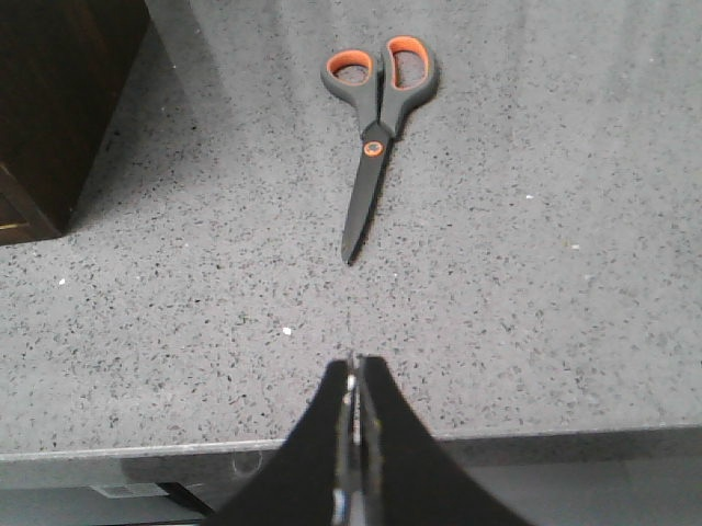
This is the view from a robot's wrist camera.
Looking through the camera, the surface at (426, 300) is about 254 mm away.
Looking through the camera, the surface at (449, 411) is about 220 mm away.
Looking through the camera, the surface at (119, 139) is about 360 mm away.
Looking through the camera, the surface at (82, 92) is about 341 mm away.
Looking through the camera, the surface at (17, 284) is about 290 mm away.
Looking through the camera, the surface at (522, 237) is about 271 mm away.
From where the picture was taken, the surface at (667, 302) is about 239 mm away.
